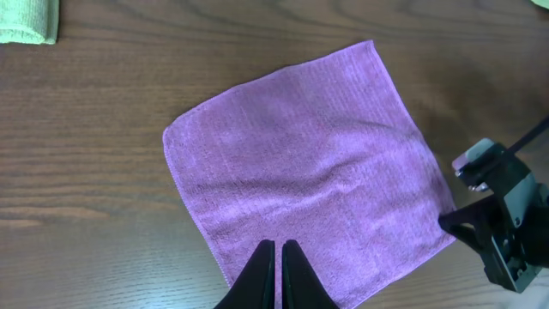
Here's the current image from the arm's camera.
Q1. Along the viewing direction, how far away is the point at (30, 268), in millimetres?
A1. 269 millimetres

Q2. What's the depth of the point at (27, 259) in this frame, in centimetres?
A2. 27.0 centimetres

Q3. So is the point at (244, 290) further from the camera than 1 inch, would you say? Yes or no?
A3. yes

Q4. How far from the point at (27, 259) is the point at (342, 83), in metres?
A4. 0.396 metres

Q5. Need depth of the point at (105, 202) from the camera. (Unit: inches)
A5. 11.4 inches

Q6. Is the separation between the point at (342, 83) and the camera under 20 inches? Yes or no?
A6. yes

